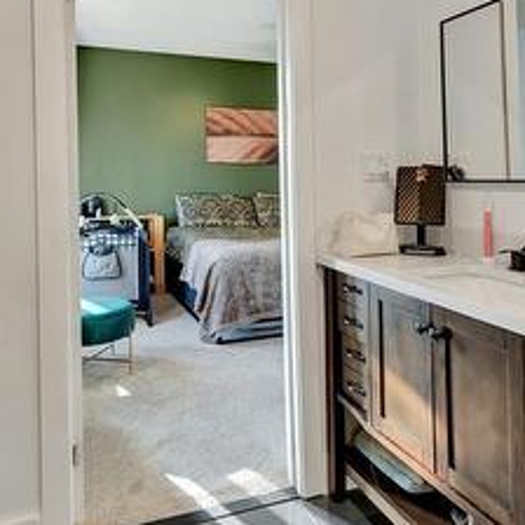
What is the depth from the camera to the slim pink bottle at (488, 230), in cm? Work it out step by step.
Opposite edges: (489, 206), (488, 261)
Actual size parallel to the image plane ≈ 20.4 cm
Apparent size = √((489 - 488)² + (261 - 206)²) = 55 px
Focal length ≈ 540 px
Distance = focal length · actual size / apparent size = 540 · 20.4 / 55 = 200.3 cm
